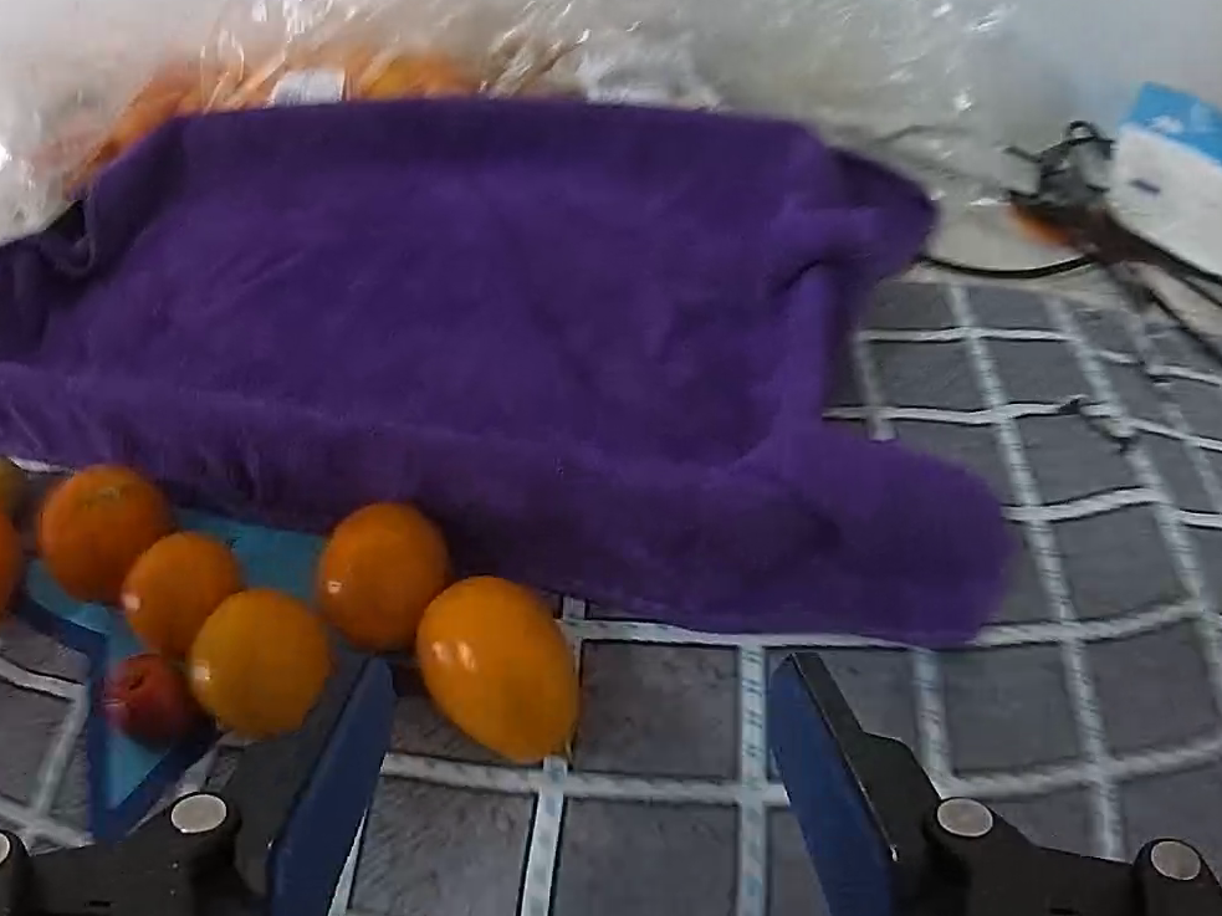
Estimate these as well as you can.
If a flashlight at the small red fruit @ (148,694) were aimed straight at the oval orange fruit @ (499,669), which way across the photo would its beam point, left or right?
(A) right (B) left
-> A
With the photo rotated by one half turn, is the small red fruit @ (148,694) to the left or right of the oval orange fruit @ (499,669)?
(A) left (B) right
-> B
